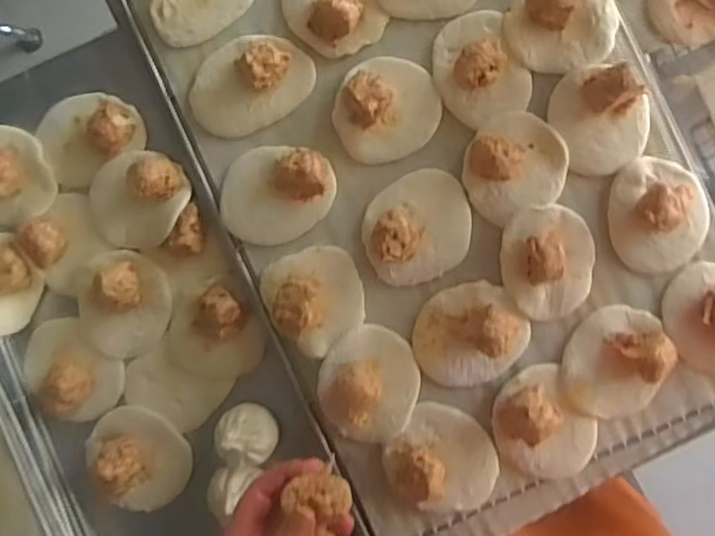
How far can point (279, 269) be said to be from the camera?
1.919ft

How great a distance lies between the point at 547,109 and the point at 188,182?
0.326 meters

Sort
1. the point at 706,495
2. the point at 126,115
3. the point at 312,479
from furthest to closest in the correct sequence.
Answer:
the point at 706,495 → the point at 126,115 → the point at 312,479

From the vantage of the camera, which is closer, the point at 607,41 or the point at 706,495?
the point at 607,41

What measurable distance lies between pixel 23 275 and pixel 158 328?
0.416 feet

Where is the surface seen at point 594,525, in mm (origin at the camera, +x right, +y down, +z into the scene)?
(244, 260, 687)

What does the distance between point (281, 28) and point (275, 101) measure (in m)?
0.065

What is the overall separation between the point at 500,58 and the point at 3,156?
450 mm

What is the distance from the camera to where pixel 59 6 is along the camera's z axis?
1.366 m

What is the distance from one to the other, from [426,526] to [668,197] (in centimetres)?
35.2

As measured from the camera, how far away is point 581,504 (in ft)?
2.330

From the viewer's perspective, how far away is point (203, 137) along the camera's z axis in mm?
584

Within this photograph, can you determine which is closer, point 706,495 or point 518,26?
point 518,26

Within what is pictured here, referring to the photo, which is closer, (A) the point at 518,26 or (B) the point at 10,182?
(A) the point at 518,26

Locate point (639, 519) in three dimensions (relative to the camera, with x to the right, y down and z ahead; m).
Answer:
(0.289, 0.254, 0.682)

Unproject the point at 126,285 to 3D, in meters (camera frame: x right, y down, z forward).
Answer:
(-0.202, 0.013, 0.599)

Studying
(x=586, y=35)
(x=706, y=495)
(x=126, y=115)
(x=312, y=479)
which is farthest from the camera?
(x=706, y=495)

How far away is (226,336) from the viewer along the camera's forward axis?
0.613 metres

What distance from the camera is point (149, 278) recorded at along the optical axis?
623 millimetres

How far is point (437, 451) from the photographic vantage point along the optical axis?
1.918 ft

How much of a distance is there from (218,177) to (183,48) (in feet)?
0.388

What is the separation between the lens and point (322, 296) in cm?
57.6

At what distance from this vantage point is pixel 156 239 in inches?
23.91
